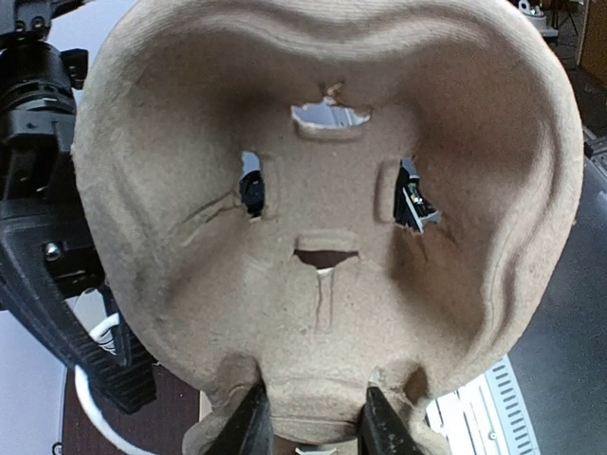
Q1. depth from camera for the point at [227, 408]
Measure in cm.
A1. approximately 8.2 centimetres

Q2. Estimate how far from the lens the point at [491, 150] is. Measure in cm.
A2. approximately 6.0 centimetres

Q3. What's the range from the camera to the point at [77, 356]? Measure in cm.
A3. approximately 8.7 centimetres

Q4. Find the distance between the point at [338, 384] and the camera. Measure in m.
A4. approximately 0.080 metres

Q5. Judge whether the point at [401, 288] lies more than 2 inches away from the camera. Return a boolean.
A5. true

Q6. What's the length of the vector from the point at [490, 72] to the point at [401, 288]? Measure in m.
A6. approximately 0.065 metres

